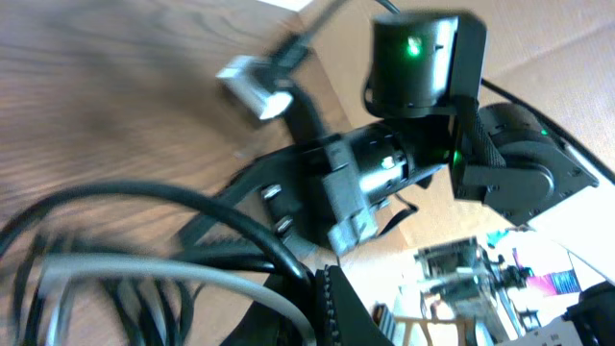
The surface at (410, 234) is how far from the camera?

1010 mm

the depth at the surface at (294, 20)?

879 mm

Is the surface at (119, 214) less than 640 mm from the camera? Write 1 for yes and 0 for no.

1

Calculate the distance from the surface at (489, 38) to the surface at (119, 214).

849 mm

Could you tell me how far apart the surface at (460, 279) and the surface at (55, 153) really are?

3113 mm

